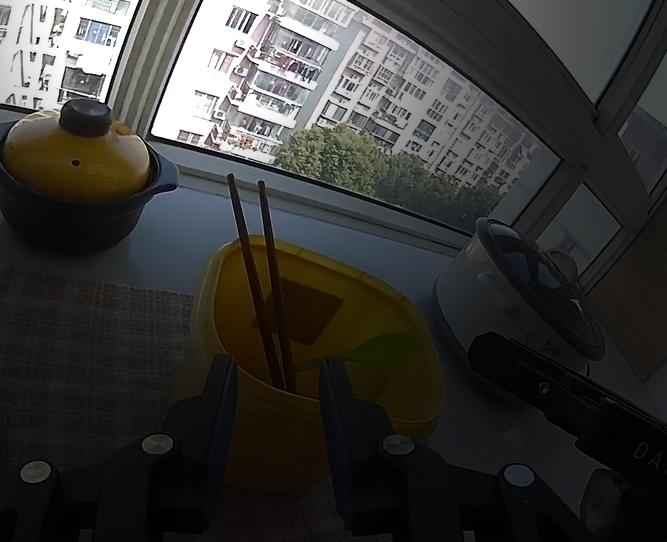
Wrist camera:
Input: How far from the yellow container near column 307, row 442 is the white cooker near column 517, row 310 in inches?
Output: 13.6 inches
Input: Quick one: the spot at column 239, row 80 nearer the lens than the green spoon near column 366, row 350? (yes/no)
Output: No
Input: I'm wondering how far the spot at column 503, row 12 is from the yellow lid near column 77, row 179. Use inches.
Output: 25.0 inches
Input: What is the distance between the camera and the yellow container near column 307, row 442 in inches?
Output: 7.3 inches
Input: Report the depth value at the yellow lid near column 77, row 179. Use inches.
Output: 10.4 inches
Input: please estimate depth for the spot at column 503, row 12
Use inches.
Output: 20.0 inches
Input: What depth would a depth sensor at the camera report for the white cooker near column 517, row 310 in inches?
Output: 17.4 inches
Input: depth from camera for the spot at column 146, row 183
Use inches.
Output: 13.2 inches
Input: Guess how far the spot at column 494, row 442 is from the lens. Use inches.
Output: 17.4 inches
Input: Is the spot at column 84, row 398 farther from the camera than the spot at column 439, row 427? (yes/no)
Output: No
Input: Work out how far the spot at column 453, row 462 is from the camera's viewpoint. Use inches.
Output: 15.0 inches
